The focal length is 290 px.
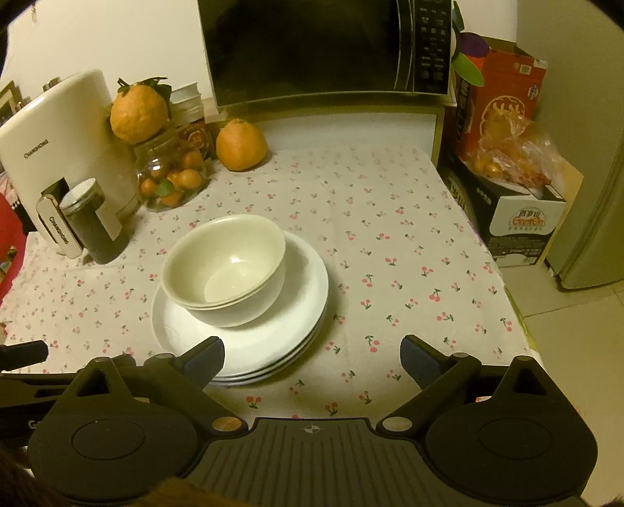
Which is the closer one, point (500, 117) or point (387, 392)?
point (387, 392)

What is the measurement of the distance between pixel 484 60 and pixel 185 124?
63.4 cm

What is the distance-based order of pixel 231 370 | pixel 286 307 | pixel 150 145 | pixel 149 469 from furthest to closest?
1. pixel 150 145
2. pixel 286 307
3. pixel 231 370
4. pixel 149 469

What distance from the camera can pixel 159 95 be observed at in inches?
13.54

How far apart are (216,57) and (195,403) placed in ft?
1.737

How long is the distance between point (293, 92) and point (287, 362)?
0.446m

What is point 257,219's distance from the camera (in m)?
0.269

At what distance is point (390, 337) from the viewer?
26.3 centimetres

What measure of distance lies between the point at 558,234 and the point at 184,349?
0.885 metres

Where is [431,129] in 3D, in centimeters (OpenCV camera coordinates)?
(25.4, -30.5, 54.0)

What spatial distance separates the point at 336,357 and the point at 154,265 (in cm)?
27.0

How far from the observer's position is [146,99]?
12.64 inches

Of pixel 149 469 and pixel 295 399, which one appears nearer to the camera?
pixel 149 469

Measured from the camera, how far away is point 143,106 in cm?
31.9

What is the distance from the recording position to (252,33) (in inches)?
14.06

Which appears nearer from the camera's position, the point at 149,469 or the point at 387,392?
the point at 149,469

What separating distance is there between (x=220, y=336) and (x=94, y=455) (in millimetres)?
219

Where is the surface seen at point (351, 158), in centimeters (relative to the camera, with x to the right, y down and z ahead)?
(7.0, -20.7, 50.8)

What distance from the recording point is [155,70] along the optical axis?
436 mm

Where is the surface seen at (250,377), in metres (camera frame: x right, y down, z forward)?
(-0.049, 0.082, 0.212)

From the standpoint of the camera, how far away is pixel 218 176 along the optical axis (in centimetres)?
49.1

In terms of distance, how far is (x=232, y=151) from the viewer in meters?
0.463

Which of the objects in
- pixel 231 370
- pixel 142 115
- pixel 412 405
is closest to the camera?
pixel 412 405
